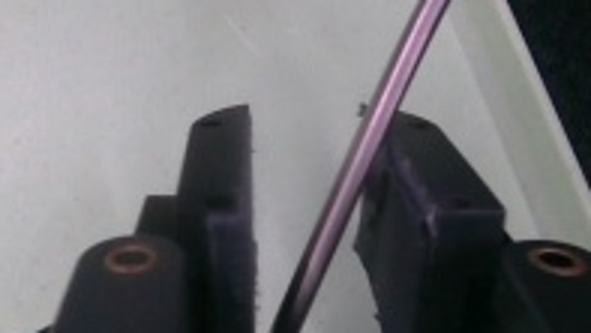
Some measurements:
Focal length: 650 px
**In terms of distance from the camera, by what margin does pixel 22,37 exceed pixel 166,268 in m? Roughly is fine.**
Pixel 22,37 sits 0.09 m further back.

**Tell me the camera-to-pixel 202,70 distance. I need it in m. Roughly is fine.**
Somewhere near 0.17 m.

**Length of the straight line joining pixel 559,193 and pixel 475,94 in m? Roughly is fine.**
Estimated: 0.03 m.

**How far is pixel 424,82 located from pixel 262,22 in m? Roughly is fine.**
roughly 0.04 m

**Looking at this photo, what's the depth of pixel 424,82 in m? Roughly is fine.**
0.17 m from the camera.

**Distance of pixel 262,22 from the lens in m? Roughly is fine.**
Roughly 0.17 m.

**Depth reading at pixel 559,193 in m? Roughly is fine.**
Roughly 0.16 m.

